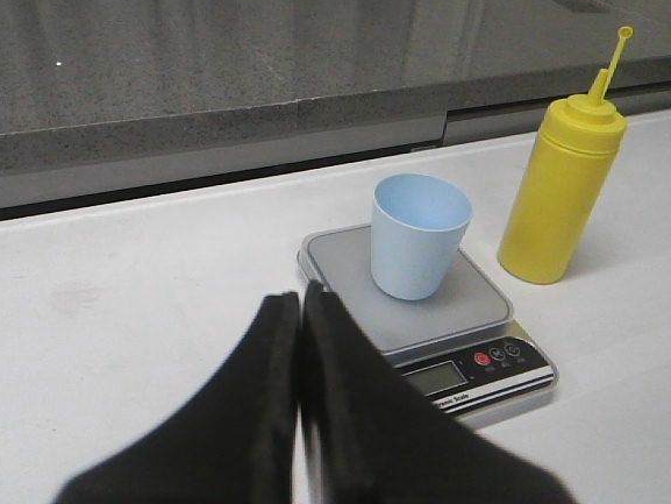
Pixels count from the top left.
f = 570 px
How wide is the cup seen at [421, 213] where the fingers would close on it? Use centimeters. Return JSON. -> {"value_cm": 6.5}
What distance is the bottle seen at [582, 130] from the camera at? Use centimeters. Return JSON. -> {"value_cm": 45.7}
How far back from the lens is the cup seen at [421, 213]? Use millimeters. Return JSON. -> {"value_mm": 463}
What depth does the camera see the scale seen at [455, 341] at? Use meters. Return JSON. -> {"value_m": 0.441}
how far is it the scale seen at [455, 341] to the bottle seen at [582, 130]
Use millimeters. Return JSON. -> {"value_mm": 195}
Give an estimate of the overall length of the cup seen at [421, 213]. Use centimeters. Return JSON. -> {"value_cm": 9.9}
